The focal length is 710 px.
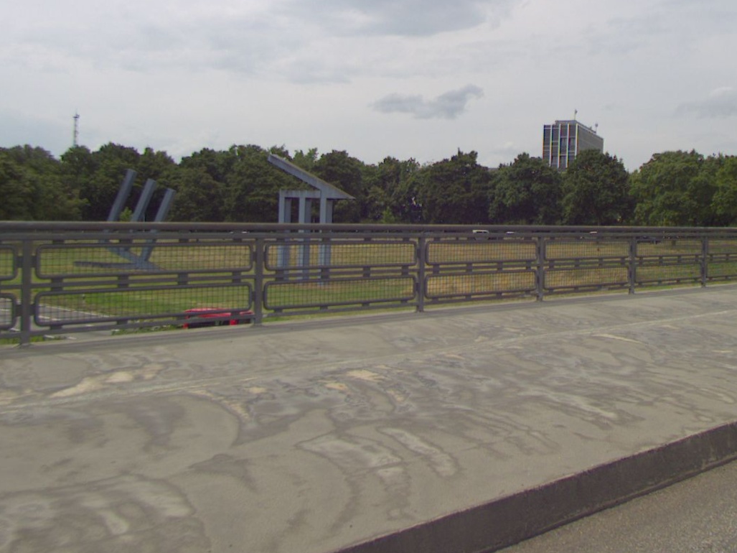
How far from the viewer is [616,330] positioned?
7.81m

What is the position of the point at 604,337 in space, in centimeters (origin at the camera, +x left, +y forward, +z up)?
(-253, 735, -61)

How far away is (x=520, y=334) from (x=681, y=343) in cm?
163

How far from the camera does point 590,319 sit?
8437mm

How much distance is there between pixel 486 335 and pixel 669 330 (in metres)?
2.29

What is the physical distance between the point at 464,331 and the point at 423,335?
18.2 inches

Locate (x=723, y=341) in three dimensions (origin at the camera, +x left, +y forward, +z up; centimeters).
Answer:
(-376, 725, -65)

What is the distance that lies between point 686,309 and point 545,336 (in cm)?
322

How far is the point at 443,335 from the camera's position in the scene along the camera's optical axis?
7.32 meters

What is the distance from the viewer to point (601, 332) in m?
7.59

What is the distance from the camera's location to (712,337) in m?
7.48

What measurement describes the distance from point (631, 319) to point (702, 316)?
117 cm

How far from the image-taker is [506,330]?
299 inches

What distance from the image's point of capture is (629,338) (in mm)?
7269

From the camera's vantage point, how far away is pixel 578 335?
7440mm

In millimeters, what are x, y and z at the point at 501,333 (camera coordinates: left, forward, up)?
(-1442, 7378, -570)

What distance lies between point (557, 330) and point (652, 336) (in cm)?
99

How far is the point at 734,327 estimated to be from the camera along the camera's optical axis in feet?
26.7
